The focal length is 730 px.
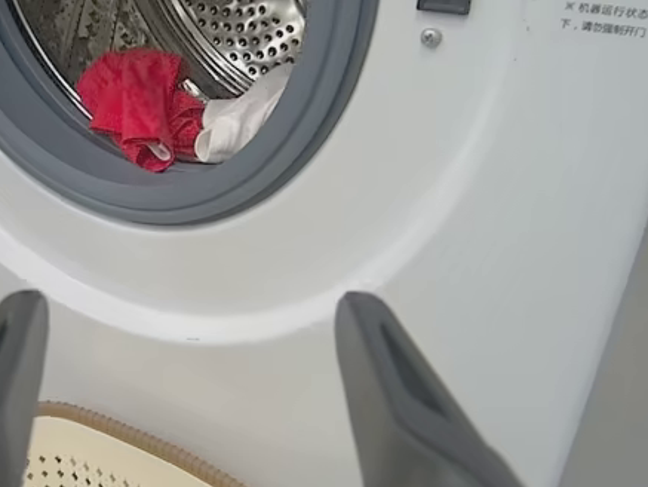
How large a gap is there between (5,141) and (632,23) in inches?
15.29

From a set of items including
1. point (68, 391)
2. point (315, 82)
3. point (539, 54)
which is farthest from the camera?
point (68, 391)

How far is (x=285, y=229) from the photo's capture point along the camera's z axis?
0.427 meters

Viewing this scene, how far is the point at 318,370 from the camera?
0.444m

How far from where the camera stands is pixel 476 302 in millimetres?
377

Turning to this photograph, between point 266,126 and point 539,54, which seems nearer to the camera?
point 539,54

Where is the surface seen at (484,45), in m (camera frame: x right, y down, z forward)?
(0.068, -0.086, 0.328)

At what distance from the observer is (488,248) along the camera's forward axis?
359 millimetres

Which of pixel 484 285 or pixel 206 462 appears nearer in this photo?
pixel 484 285

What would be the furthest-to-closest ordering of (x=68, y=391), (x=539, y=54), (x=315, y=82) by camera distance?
(x=68, y=391) → (x=315, y=82) → (x=539, y=54)

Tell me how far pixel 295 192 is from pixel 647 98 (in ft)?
0.585

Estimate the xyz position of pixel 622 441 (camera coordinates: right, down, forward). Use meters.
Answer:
(0.271, 0.183, 0.756)

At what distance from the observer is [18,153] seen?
0.482m

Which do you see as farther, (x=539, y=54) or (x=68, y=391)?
(x=68, y=391)

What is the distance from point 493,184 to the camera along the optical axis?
0.341m

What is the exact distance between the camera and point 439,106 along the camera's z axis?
0.351 m

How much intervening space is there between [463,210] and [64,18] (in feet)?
1.278

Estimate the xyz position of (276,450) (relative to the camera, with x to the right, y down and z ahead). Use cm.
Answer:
(-3.3, 13.9, 49.8)

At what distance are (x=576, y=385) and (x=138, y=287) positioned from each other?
279 mm

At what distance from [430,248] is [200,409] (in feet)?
0.742

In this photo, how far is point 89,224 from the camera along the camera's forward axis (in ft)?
1.625

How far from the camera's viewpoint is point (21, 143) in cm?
48.1

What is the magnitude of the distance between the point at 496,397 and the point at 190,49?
1.450 feet
